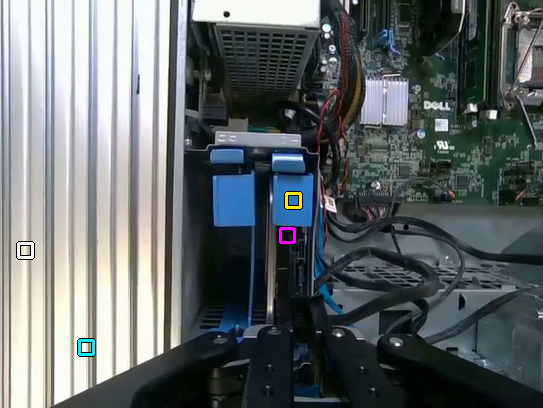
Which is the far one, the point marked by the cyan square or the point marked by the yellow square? The point marked by the cyan square
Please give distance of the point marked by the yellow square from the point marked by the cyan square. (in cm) 26.7 centimetres
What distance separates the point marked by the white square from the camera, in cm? 30.6 centimetres
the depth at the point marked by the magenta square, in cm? 17.9 centimetres
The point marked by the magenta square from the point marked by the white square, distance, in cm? 26.9 centimetres
